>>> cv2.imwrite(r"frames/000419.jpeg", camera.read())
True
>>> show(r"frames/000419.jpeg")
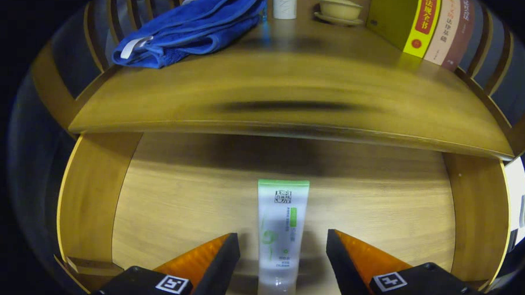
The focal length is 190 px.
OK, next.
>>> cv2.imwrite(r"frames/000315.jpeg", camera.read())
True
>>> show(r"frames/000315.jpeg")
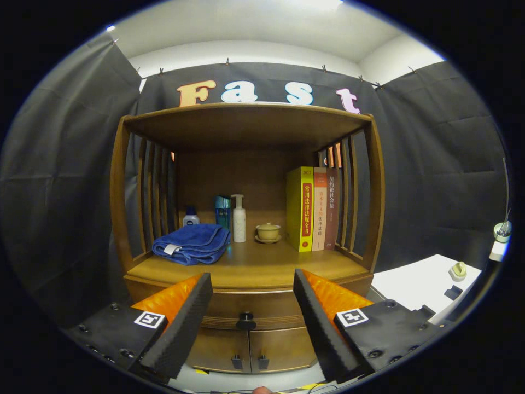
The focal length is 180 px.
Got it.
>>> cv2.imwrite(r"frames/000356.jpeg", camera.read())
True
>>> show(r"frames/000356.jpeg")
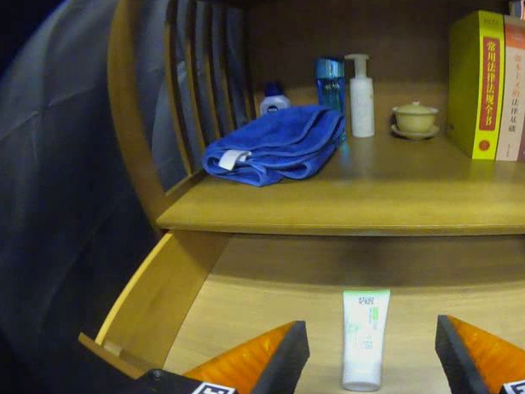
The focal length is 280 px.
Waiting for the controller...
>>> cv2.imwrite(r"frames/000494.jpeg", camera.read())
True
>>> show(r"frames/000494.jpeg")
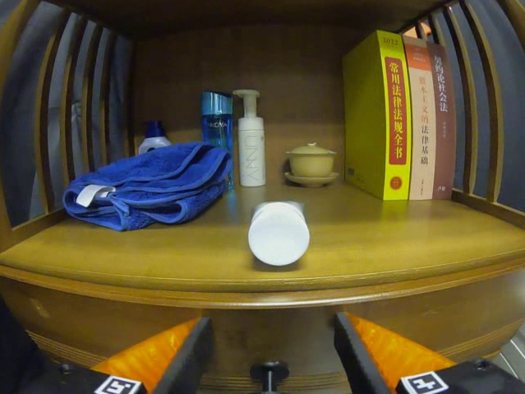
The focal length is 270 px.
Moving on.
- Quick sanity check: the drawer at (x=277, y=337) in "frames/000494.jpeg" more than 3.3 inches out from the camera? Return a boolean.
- true
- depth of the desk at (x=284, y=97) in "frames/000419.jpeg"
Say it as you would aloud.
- five inches
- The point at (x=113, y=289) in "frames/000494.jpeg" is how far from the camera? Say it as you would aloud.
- six inches
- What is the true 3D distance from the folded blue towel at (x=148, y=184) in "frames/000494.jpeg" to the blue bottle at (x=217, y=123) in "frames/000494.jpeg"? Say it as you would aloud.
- eight inches
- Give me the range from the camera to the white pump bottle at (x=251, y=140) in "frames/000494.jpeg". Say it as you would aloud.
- seventeen inches
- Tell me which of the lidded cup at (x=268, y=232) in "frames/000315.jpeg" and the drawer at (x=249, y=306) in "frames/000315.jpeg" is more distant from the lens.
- the lidded cup
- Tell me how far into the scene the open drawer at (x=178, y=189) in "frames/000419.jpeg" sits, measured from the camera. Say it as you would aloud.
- nine inches
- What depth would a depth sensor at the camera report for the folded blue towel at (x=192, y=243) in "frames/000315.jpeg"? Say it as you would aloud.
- seventeen inches
